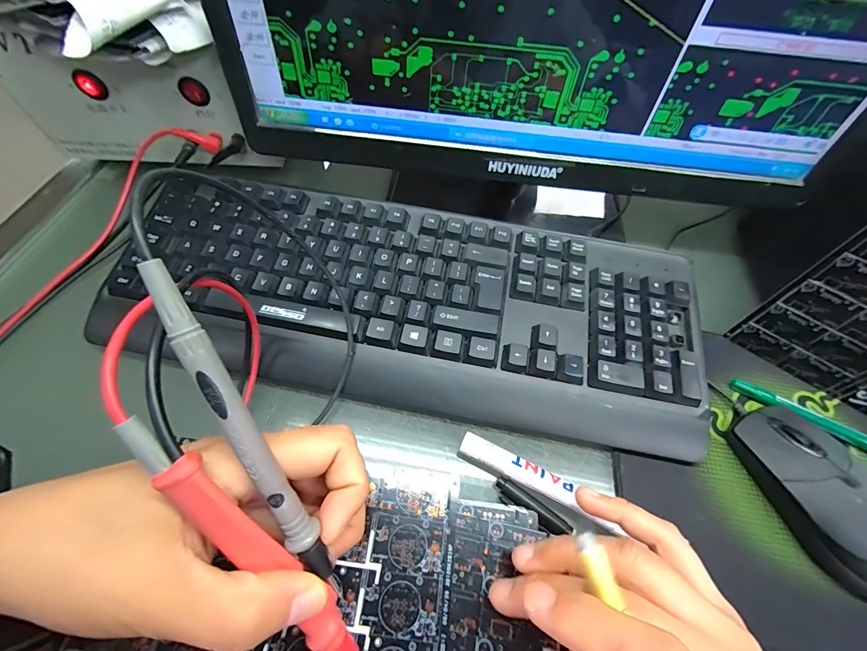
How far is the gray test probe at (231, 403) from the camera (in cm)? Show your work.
Opposite edges: (144, 262), (328, 579)
Real size ≈ 12.5 cm
Size in pixels = √((328 - 144)² + (579 - 262)²) = 367 px
Focal length ≈ 370 px
Depth = focal length · real size / size in pixels = 370 · 12.5 / 367 = 12.6 cm
